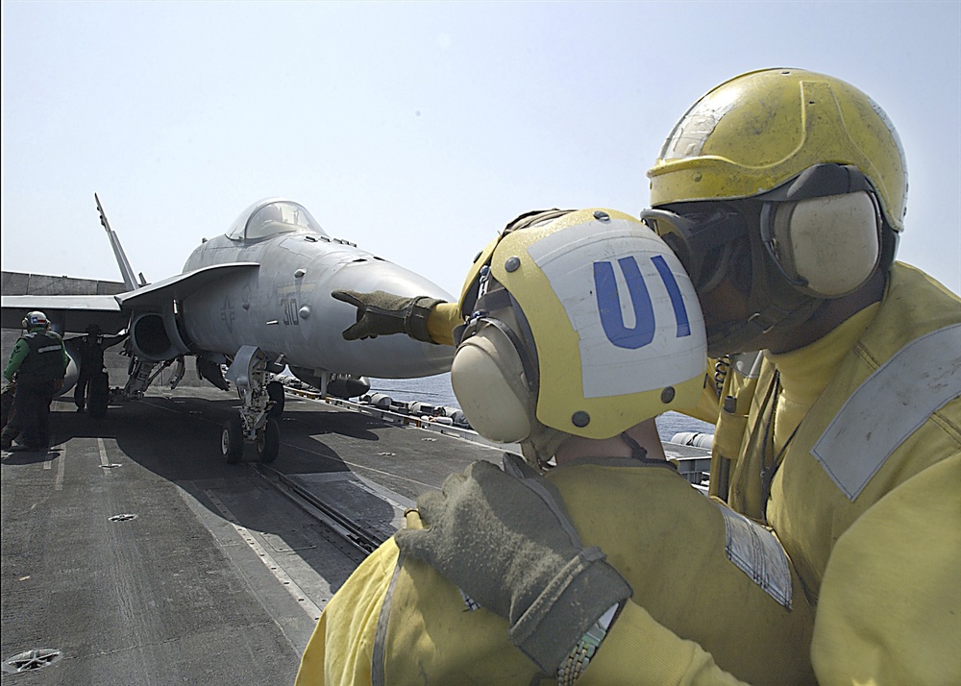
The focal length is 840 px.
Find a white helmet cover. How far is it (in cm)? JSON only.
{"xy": [600, 323], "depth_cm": 84.4}
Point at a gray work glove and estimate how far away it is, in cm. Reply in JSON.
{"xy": [517, 557], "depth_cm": 76.3}
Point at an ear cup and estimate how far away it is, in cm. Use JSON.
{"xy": [825, 241], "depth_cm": 92.4}
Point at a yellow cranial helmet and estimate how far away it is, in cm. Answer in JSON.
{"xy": [778, 140], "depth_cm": 96.4}
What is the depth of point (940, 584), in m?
0.743
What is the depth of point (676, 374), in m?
0.863
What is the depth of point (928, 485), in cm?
79.6
